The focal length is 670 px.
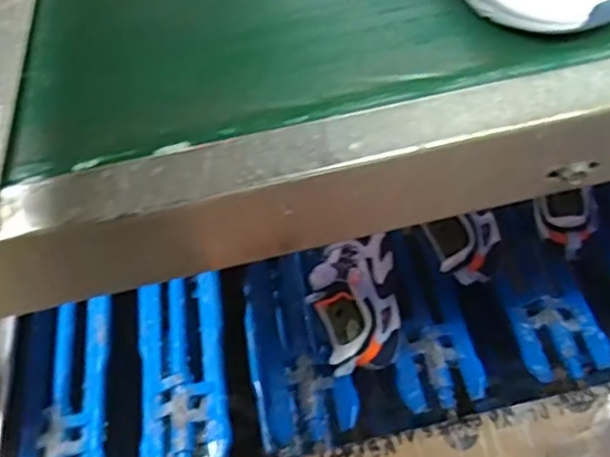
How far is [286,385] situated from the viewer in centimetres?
75.1

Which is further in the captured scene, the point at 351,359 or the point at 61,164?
the point at 351,359

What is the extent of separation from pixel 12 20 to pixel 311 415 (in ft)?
1.535

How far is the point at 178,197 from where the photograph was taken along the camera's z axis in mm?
383

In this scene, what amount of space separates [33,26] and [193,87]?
141 mm

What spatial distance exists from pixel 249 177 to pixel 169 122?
7.7 cm

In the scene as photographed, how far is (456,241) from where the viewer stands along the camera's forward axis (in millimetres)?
754

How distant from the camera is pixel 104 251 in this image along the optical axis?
0.400m

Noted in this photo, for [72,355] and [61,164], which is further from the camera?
[72,355]

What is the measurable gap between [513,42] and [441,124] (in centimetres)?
8.5

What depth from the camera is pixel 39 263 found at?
1.318ft

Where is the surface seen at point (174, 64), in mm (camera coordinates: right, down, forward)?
(-88, -112, 456)

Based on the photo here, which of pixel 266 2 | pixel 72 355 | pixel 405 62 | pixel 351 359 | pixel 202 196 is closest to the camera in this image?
pixel 202 196

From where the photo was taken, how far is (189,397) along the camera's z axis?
756mm

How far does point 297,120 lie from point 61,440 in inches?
20.98

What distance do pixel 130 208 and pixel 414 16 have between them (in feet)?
0.754

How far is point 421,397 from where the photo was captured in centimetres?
71.9

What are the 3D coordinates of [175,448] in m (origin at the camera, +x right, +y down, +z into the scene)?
(-0.132, 0.226, 0.717)

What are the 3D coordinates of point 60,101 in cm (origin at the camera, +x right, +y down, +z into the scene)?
(-15.8, -8.3, 44.2)

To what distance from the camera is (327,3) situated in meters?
0.469

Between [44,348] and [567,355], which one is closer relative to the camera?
[567,355]

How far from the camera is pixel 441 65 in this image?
16.48 inches

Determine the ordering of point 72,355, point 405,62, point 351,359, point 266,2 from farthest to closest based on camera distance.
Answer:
point 72,355 → point 351,359 → point 266,2 → point 405,62
